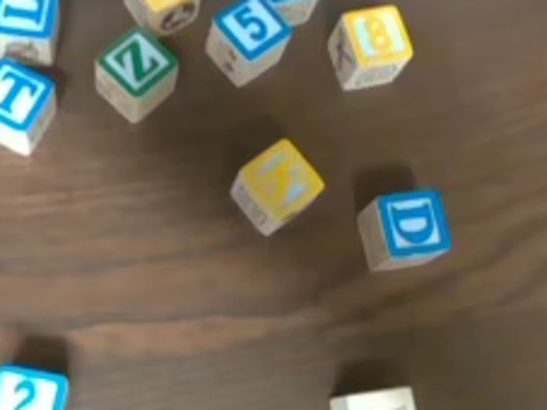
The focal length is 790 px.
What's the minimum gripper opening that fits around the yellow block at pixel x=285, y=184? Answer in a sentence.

It's about 1.2 in across.

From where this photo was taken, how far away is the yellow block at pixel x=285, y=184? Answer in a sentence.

The camera is 14.4 in from the yellow block at pixel x=285, y=184.

